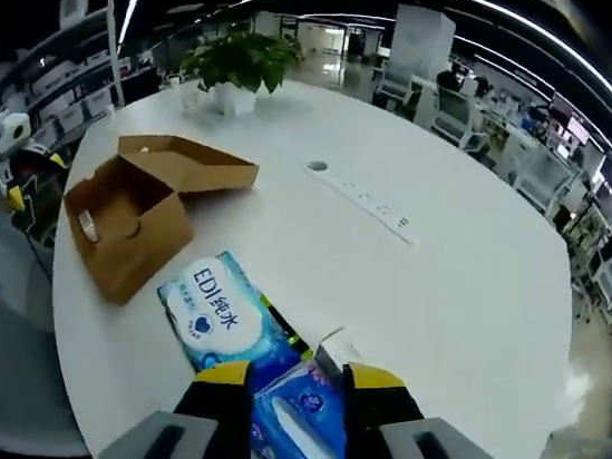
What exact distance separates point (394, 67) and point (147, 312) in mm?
3573

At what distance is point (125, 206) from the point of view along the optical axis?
37.2 centimetres

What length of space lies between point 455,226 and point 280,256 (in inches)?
13.33

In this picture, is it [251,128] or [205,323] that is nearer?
[205,323]

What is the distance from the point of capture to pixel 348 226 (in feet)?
1.20

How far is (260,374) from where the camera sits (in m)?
0.17

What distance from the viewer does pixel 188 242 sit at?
0.32 m

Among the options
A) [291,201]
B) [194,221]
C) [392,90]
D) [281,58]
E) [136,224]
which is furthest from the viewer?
[392,90]

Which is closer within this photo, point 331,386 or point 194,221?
point 331,386

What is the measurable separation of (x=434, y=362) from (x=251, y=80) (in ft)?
2.55

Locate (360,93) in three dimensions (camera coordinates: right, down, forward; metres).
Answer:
(1.050, -2.651, 3.911)

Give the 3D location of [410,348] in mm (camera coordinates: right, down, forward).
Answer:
(127, 137, 235)

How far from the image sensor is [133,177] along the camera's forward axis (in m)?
0.37

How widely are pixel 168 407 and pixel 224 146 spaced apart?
54.9 cm

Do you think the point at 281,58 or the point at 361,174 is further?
the point at 281,58

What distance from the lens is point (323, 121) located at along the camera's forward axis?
0.69m

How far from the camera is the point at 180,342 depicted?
0.724 ft

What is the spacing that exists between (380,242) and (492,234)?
0.29m

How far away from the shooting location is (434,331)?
0.818ft

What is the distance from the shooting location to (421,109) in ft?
8.02

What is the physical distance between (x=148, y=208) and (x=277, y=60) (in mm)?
554

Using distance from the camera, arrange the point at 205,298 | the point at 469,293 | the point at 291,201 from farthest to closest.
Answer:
the point at 291,201, the point at 469,293, the point at 205,298

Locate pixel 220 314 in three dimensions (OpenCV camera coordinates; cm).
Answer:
(-7.4, 7.3, 18.5)
